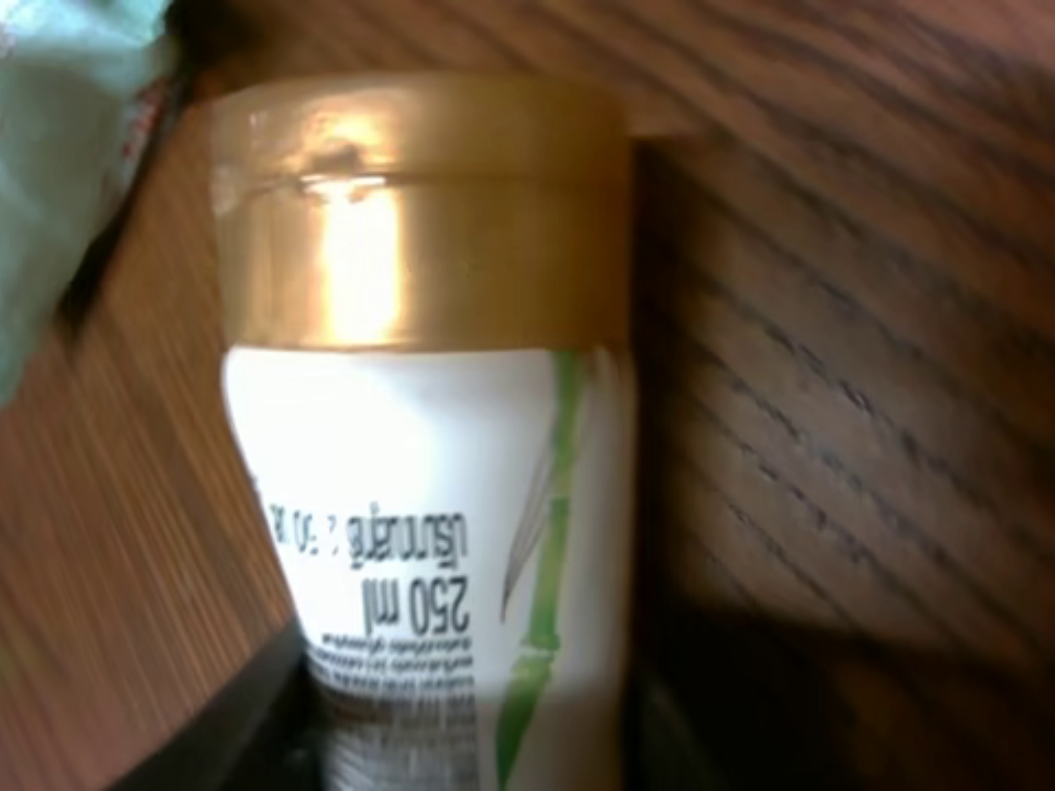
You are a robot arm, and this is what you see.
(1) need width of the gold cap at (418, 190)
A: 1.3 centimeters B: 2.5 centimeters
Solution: B
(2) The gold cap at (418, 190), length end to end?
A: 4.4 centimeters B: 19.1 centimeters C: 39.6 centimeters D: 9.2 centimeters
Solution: A
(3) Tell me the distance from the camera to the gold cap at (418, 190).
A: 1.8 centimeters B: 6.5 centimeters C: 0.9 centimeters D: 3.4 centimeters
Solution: B
